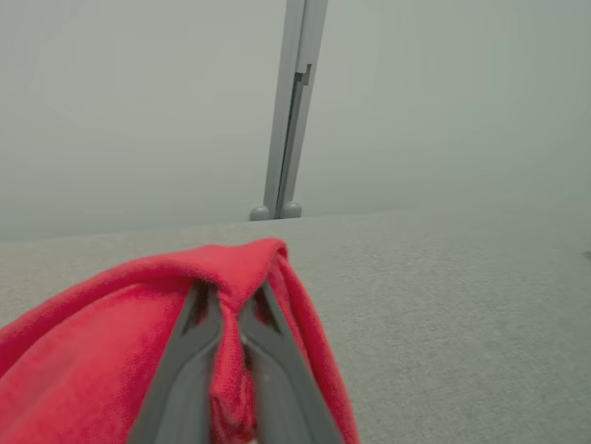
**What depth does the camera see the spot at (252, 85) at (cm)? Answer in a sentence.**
Its depth is about 66.6cm.

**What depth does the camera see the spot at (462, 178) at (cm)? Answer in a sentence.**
Its depth is about 94.1cm.

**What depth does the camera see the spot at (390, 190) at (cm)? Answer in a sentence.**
Its depth is about 89.2cm.

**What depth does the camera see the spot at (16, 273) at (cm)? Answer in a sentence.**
Its depth is about 32.7cm.

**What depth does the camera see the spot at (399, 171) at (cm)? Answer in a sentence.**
Its depth is about 87.5cm.

